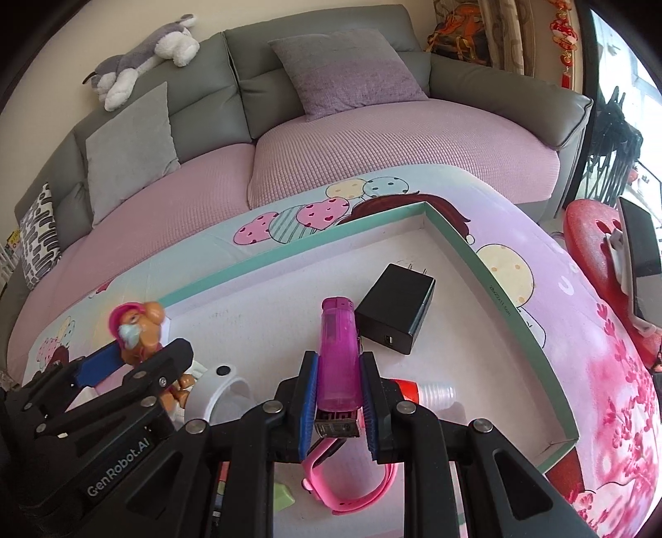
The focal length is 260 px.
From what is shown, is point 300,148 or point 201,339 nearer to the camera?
point 201,339

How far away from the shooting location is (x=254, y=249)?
270mm

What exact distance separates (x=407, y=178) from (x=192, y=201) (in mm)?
402

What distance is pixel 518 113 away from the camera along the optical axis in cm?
44.1

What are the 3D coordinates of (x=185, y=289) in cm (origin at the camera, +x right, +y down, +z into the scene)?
(-14.3, -0.3, 21.3)

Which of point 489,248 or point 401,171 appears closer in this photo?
point 489,248

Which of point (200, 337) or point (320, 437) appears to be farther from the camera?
point (200, 337)

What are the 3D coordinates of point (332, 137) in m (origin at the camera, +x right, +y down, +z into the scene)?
(-0.007, -0.316, 0.452)

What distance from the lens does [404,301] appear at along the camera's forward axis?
160mm

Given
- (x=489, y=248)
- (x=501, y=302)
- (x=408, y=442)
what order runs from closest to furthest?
(x=408, y=442) → (x=501, y=302) → (x=489, y=248)

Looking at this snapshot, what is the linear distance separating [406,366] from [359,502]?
0.308 feet

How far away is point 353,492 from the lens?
0.12m

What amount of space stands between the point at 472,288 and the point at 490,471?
6.31 inches

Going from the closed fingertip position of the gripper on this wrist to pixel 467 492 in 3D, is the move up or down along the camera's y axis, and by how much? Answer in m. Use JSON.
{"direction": "down", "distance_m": 0.022}

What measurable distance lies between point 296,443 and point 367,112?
71.8cm

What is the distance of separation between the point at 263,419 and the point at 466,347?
0.475 feet

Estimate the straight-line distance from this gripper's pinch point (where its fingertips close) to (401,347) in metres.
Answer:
0.05

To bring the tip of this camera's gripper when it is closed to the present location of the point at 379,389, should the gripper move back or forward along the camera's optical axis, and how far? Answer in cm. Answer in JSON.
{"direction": "back", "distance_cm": 4.1}

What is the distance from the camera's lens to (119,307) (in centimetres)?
12.5

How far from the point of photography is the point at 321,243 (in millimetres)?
220

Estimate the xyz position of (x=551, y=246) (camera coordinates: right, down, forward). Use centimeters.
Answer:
(22.8, -4.8, 19.3)

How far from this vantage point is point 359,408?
0.10 m

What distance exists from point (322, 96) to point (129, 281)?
658 millimetres

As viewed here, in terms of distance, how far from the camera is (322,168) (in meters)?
0.39

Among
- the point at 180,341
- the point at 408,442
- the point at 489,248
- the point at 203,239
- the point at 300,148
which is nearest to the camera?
the point at 408,442

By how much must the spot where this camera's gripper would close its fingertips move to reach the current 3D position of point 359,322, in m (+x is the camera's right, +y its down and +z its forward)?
(0.015, -0.017, 0.037)

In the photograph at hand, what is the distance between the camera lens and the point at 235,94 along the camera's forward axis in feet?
2.13
